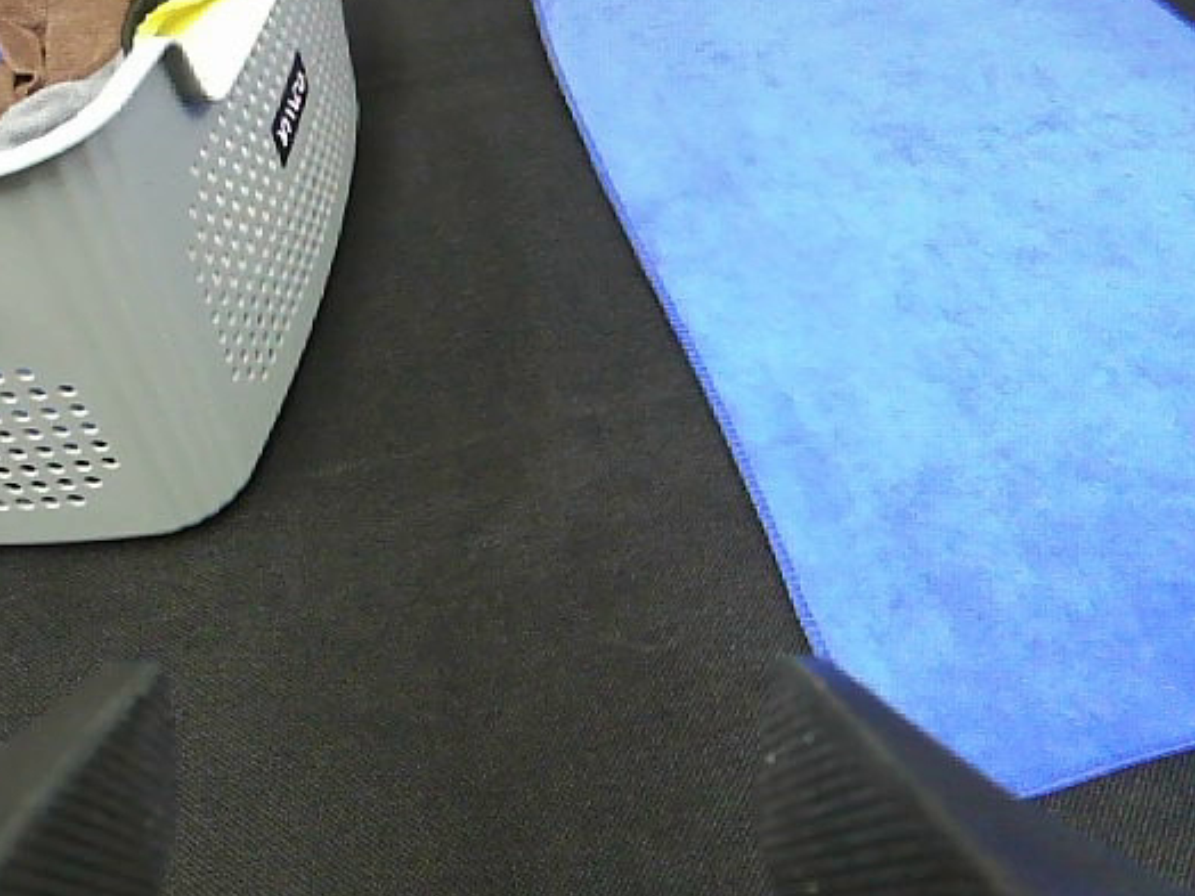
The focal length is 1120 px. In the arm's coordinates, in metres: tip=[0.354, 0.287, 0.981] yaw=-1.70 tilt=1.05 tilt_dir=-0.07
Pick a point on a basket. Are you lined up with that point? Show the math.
Basket: at (115, 277)
Where the gripper would land if lowered vertically: below the picture
Gap right in the picture ≈ -0.124 m
Gap up in the picture ≈ 0.222 m
Picture right, in the arm's axes = (cos(yaw), sin(yaw)) = (cos(-1.70), sin(-1.70)) = (-0.129, -0.992)
Picture up, in the arm's axes = (-sin(yaw), cos(yaw)) = (0.992, -0.129)
Move = gap right · picture right + gap up · picture up = -0.124 · (-0.129, -0.992) + 0.222 · (0.992, -0.129) = (0.236, 0.094) m
Goal = tip + move = (0.354, 0.287) + (0.236, 0.094) = (0.590, 0.381) m
Length of the move = √(0.236² + 0.094²) = 0.254 m
Lined up (within 0.02 m)? 0.254 ≥ 0.02, so no
